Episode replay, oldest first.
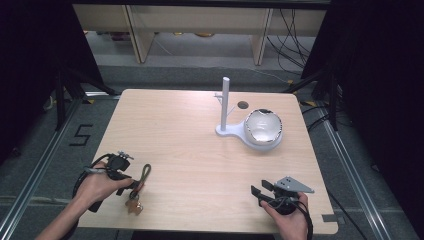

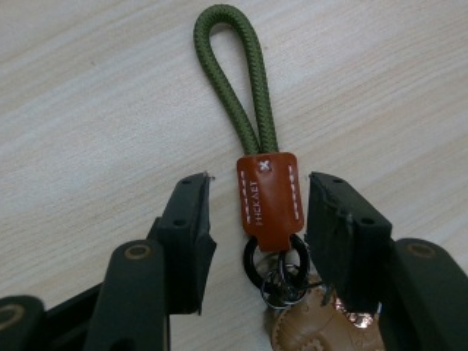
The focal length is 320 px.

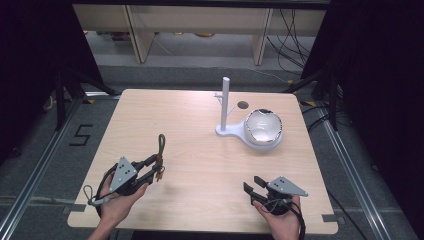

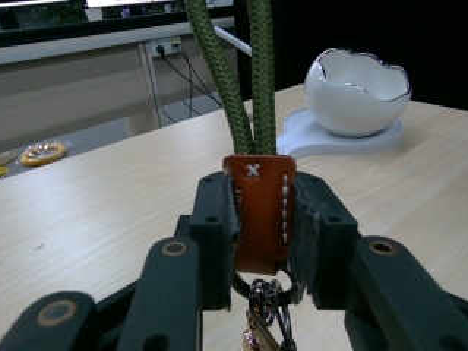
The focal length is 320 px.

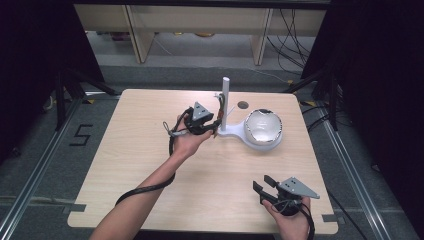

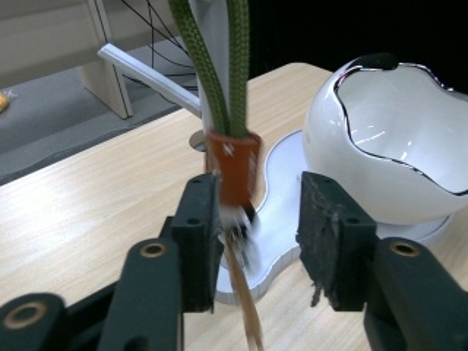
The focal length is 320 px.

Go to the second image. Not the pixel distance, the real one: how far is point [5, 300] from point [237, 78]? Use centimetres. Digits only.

11.4

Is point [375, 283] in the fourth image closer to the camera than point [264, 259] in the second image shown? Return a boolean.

true

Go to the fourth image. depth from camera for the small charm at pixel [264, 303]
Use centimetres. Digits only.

9.3

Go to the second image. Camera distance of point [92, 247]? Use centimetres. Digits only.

13.1

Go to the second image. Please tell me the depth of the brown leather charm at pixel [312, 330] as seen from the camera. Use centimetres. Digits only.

12.5

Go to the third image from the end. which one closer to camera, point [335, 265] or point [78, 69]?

point [335, 265]

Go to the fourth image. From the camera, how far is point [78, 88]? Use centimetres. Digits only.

146.7

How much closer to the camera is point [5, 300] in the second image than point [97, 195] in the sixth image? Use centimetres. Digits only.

25.4

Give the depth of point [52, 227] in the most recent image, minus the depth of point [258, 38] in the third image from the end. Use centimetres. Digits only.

18.2

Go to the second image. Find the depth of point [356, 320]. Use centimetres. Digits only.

12.7

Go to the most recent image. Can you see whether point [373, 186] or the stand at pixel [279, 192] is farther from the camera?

stand at pixel [279, 192]

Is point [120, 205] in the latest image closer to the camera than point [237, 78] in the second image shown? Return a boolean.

false

